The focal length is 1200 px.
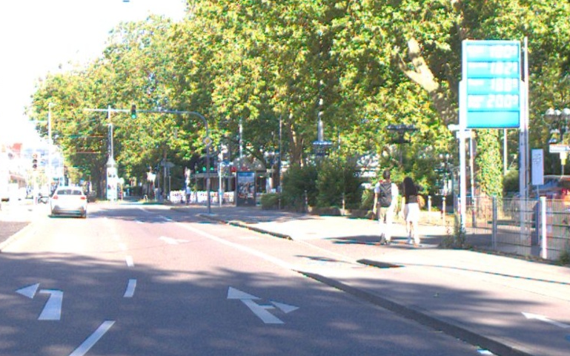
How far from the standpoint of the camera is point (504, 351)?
11.3 m

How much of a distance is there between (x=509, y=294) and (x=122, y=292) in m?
5.07

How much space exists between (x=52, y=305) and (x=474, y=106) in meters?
14.7

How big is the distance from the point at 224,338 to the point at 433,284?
556cm

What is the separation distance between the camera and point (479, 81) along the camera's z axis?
2671 cm

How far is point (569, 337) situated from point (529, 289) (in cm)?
435

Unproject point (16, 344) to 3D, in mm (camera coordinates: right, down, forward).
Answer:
(-2401, 1421, 10649)

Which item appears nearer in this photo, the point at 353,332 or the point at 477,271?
the point at 353,332

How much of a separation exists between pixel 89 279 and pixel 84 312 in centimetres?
436

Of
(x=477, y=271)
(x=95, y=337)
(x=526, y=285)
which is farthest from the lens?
(x=477, y=271)

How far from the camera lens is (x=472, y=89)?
26.7 metres

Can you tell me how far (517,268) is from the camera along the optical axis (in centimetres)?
1831

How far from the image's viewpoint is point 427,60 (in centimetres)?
4496

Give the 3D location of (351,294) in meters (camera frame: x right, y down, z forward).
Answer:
(0.91, 1.53, 16.41)

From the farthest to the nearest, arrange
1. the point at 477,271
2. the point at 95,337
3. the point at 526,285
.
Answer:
the point at 477,271 → the point at 526,285 → the point at 95,337

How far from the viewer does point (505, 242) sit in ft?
81.3

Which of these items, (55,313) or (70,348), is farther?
(55,313)

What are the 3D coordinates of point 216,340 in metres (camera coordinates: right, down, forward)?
(-0.65, 1.46, 11.27)

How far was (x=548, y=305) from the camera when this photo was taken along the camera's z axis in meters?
13.5

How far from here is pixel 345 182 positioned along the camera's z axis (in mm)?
56809

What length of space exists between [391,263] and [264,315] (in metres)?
6.86

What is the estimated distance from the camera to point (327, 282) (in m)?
18.3
